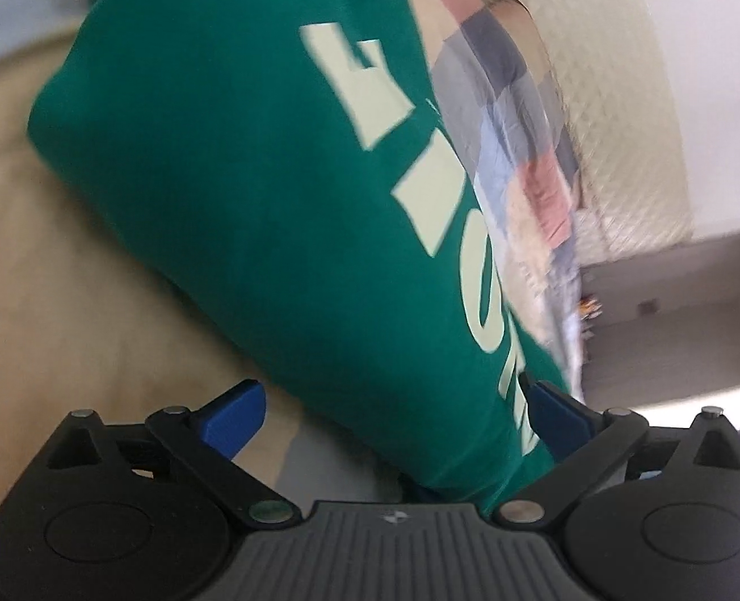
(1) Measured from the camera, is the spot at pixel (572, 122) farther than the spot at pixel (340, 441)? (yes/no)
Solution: Yes.
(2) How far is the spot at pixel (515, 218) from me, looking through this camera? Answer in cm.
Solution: ~82.5 centimeters.
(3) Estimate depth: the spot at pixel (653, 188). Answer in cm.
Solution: ~115.6 centimeters.
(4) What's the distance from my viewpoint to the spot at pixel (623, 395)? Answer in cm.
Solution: ~143.4 centimeters.
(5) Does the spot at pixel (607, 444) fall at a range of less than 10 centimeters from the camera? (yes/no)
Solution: Yes.
